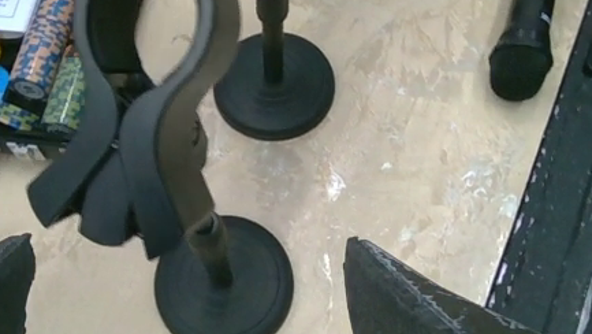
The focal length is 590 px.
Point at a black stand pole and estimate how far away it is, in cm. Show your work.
Location: (224, 279)
Opposite edges: (172, 332), (280, 245)
Span in the image = sqrt((280 - 172)**2 + (332 - 245)**2) = 139 px
Real span ~ 10.7 cm
Depth = focal length * real span / span in the image = 590 * 10.7 / 139 = 45.4 cm
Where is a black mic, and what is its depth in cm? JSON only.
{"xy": [522, 52], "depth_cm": 48.5}
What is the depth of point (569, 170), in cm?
48.0
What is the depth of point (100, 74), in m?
0.173
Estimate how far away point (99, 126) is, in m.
0.175
